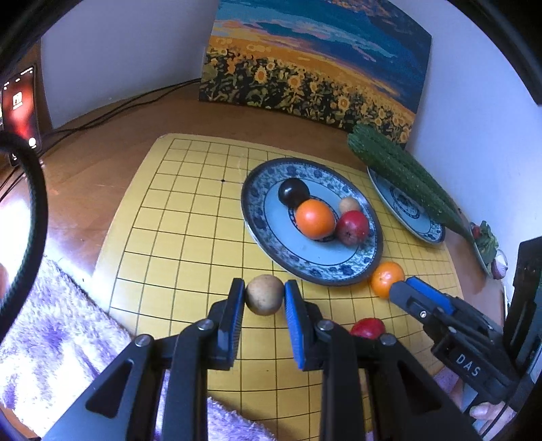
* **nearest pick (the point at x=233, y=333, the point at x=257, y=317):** the point at x=233, y=333
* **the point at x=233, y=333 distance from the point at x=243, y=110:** 34 cm
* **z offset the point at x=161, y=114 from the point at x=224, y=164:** 4 cm
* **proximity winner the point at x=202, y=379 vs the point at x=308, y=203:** the point at x=202, y=379
